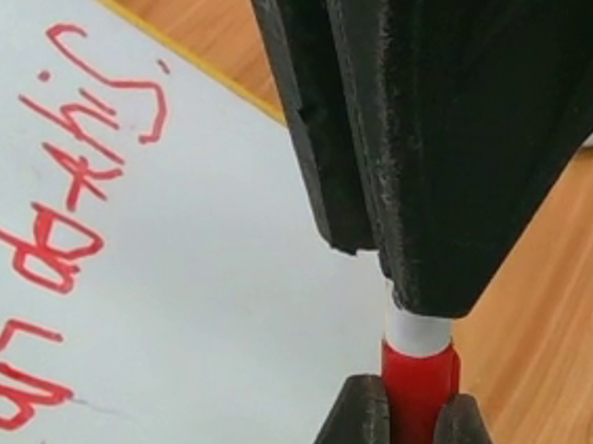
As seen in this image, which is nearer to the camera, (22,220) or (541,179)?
(541,179)

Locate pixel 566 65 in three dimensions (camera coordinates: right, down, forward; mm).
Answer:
(32, -19, 106)

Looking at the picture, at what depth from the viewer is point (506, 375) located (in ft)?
1.379

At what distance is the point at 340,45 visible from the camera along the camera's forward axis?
0.094 meters

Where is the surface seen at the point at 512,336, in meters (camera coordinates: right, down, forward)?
(0.107, 0.056, 0.434)

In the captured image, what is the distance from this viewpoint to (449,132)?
0.100 meters

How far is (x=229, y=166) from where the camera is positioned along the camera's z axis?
40.5 centimetres

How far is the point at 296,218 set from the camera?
414mm

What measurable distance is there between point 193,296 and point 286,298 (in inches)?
1.88

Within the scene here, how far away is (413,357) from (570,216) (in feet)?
1.217

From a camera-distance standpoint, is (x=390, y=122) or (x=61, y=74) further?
(x=61, y=74)

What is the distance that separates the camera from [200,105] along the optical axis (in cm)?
41.4

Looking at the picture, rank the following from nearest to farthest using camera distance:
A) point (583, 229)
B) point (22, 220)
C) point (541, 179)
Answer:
point (541, 179) < point (22, 220) < point (583, 229)

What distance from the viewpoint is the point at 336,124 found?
0.112m

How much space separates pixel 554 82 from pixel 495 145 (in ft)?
0.034

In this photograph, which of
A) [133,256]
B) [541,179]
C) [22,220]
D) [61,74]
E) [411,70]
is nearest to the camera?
[411,70]

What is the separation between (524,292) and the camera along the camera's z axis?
17.69 inches

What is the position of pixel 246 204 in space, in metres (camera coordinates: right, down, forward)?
(-0.020, -0.007, 0.398)

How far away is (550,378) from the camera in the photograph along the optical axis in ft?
1.355

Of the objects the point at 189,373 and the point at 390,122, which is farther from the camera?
the point at 189,373

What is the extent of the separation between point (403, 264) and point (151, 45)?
12.74 inches

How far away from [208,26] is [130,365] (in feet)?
1.335

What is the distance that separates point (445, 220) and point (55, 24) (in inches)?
11.98
